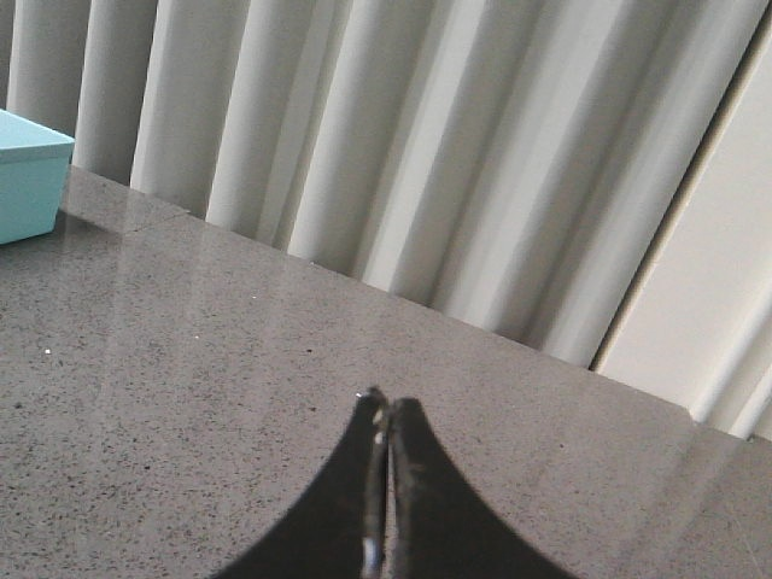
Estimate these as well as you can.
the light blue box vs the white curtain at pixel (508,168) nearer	the light blue box
